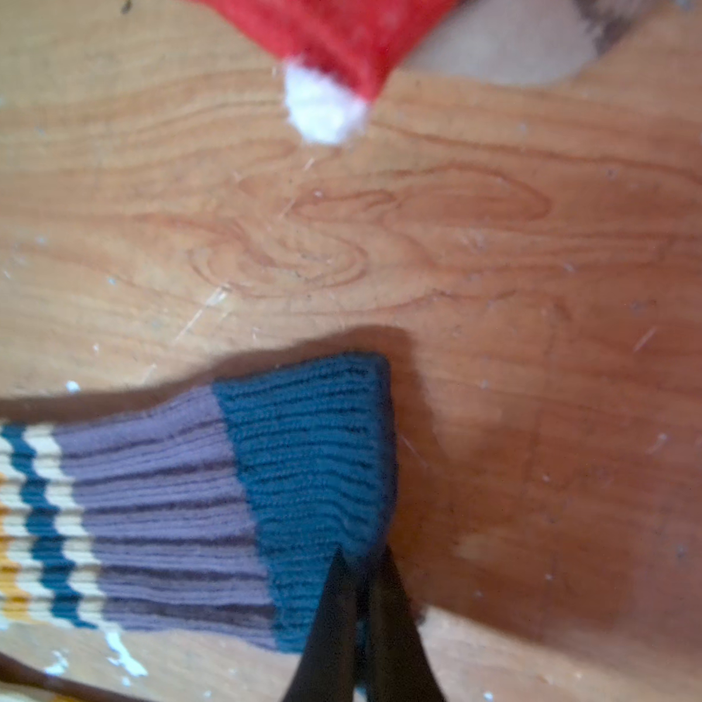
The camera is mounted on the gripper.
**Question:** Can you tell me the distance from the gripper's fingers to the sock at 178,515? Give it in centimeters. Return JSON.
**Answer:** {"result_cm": 5.4}

